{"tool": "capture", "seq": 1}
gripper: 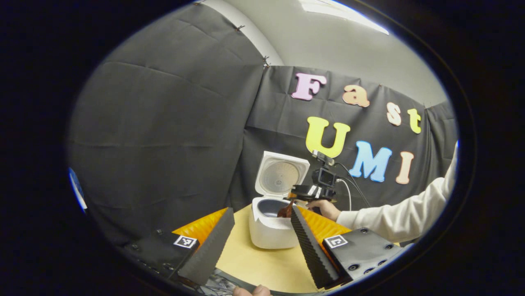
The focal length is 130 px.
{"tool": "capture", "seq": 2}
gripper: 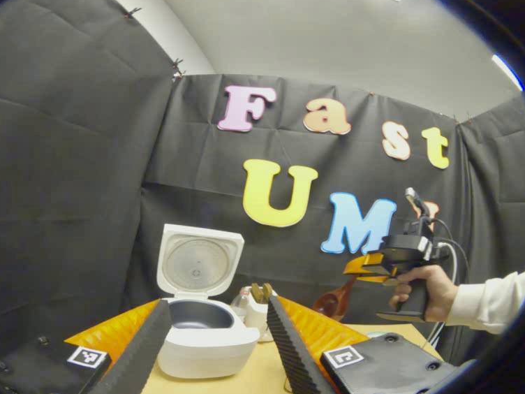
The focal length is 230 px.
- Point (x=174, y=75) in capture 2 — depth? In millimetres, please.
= 1232
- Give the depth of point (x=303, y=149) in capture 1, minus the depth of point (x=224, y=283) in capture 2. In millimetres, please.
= 310
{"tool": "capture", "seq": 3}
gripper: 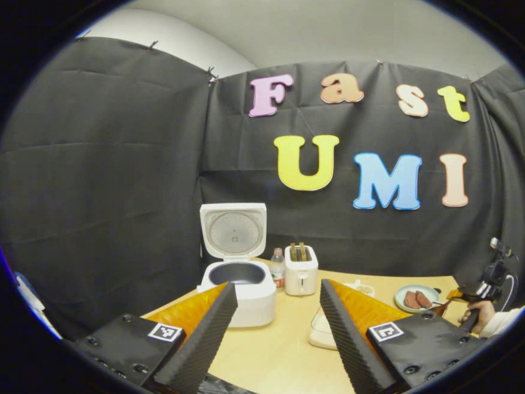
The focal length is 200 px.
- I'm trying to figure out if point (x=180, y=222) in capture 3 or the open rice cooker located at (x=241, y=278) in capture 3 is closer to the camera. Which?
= open rice cooker located at (x=241, y=278) in capture 3
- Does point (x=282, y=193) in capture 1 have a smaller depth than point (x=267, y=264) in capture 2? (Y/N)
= Y
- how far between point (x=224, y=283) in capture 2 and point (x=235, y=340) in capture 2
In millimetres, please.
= 299
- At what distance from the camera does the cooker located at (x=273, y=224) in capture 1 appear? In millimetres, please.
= 393
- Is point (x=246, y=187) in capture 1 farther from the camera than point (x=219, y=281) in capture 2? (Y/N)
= Y
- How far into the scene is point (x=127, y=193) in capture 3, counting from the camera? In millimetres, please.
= 811
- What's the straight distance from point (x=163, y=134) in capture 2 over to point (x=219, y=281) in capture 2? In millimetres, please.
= 966
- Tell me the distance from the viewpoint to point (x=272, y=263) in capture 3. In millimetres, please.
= 771
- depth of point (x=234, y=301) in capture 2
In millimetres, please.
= 698
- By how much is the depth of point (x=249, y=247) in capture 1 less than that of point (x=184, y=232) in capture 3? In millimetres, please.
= 704
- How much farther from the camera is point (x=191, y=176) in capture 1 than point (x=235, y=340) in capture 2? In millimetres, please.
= 350
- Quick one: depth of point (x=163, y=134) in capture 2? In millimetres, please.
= 1149
